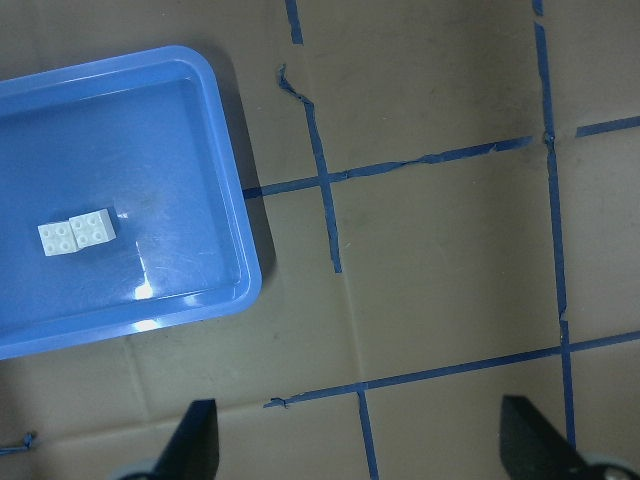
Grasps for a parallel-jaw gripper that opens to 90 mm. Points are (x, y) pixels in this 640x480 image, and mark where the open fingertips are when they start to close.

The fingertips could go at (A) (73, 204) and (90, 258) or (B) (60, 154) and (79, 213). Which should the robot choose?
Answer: A

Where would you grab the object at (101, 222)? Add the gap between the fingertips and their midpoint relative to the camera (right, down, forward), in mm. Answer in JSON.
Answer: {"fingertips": [[71, 206], [89, 256]], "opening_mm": 54, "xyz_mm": [-251, -8, 482]}

